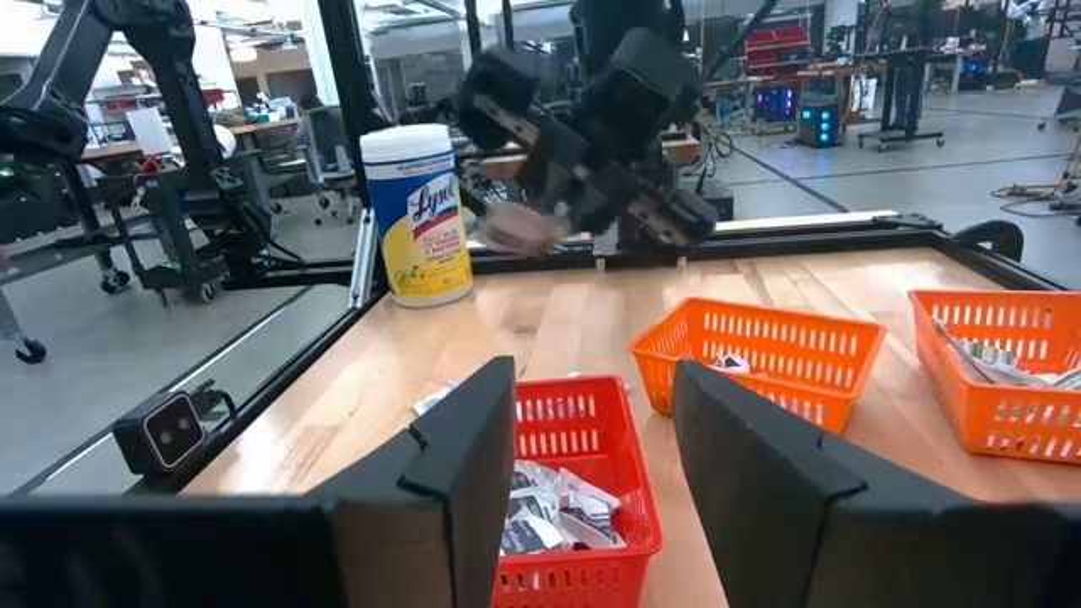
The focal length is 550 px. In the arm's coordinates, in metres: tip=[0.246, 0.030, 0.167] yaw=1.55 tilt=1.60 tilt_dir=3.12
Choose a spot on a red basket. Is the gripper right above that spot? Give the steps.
Red basket: pixel (576, 436)
Spot straight below the gripper: below the image
Error right in the image ≈ -0.003 m
Error up in the image ≈ 0.234 m
Image right, in the arm's axes = (cos(yaw), sin(yaw)) = (cos(1.55), sin(1.55)) = (0.021, 1.000)
Image up, in the arm's axes = (-sin(yaw), cos(yaw)) = (-1.000, 0.021)
Move = error right × image right + error up × image up = -0.003 × (0.021, 1.000) + 0.234 × (-1.000, 0.021) = (-0.234, 0.002) m
Goal = tip + move = (0.246, 0.030) + (-0.234, 0.002) = (0.012, 0.032) m
Length of the move = √((-0.234)² + 0.002²) = 0.234 m
Lined up (within 0.02 m)? 0.234 ≥ 0.02, so no
